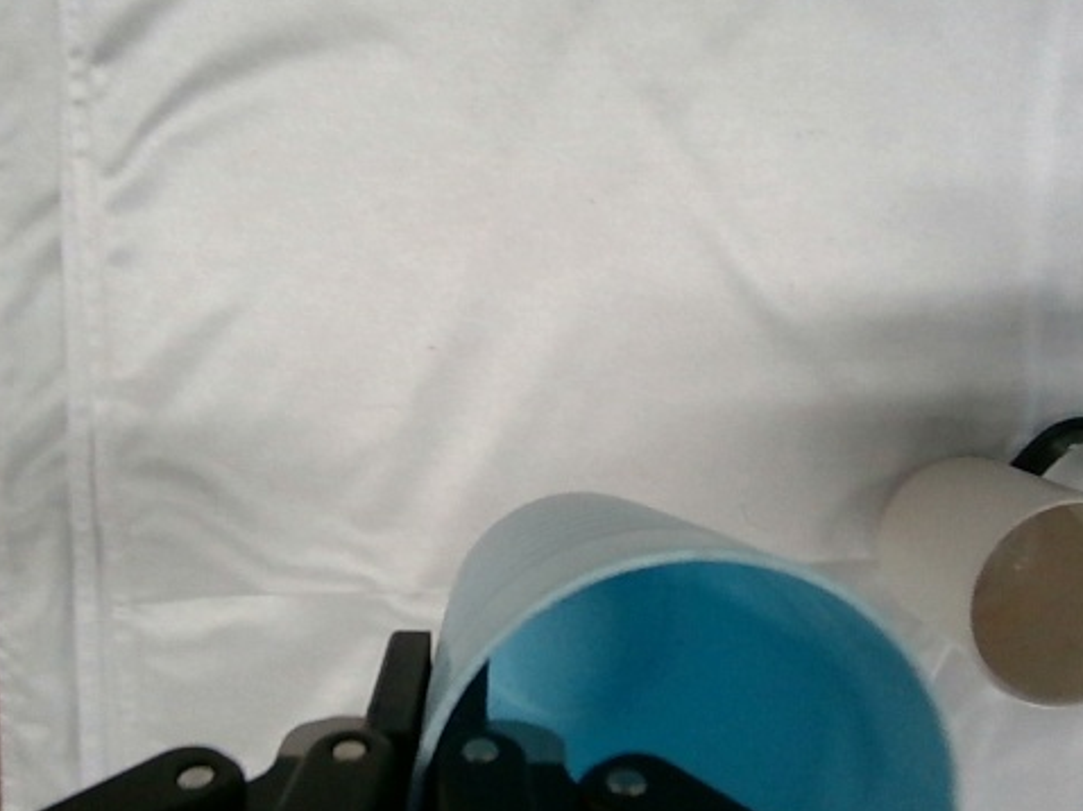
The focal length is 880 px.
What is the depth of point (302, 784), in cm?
11.0
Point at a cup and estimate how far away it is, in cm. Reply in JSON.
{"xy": [1052, 581], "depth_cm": 40.6}
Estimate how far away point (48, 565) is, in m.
0.424
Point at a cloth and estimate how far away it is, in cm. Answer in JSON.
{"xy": [436, 175], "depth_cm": 40.7}
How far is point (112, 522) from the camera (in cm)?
42.2
